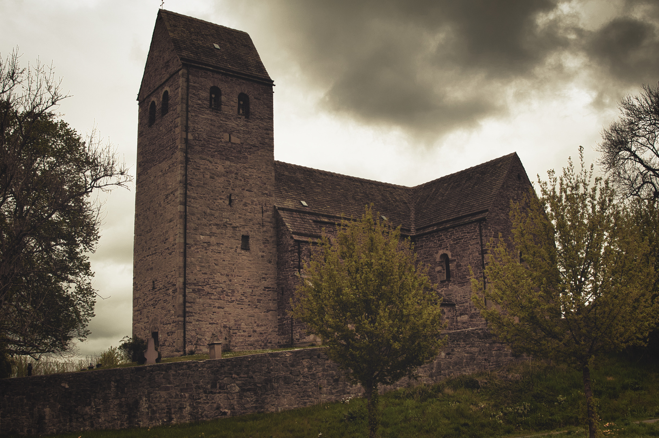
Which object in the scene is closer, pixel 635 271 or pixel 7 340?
pixel 635 271

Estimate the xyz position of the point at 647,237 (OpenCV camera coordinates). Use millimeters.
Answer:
(9433, 548, 17203)

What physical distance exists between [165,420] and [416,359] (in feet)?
25.7

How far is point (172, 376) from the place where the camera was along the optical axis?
1797 cm

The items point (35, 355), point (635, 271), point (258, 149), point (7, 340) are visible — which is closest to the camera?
point (635, 271)

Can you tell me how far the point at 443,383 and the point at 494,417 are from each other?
296 cm

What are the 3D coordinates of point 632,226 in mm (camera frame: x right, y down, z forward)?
(8742, 205, 16734)

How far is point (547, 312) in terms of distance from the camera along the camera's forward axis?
53.3 feet

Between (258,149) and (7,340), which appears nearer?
(7,340)

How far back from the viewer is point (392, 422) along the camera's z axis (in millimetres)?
17891

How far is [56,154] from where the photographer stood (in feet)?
88.0

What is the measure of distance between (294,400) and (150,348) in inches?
206

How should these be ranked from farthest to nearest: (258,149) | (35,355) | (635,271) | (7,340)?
(258,149) > (35,355) > (7,340) > (635,271)

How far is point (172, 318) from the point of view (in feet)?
81.0

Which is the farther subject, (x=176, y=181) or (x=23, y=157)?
(x=176, y=181)

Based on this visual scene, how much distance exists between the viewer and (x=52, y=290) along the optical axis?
24938 millimetres

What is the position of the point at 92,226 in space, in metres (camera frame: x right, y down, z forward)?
(-8.45, 0.27, 20.62)

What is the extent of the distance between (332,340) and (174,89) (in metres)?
16.4

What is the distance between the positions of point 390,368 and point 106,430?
8.77m

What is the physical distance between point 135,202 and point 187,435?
607 inches

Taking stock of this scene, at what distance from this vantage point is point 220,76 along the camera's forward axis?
28578 mm

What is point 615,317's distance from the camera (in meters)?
15.3

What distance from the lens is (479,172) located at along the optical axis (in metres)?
33.2
